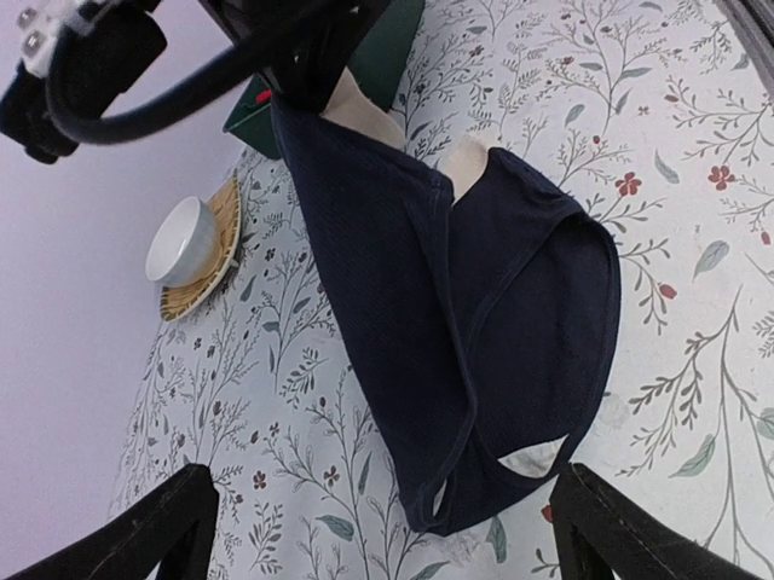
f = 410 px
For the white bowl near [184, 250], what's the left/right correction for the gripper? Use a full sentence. The sideways correction needed to align the end effector with the white bowl near [184, 250] is 22.2cm left.
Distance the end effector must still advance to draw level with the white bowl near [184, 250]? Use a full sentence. The white bowl near [184, 250] lies ahead of the gripper tips, along the gripper axis, by 33.2cm.
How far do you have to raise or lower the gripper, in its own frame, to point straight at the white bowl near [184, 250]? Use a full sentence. The up/down offset of the white bowl near [184, 250] from the tool axis, in the end effector's frame, is 6.0cm down.
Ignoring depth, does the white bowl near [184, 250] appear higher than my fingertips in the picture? Yes.
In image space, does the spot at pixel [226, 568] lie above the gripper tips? No.
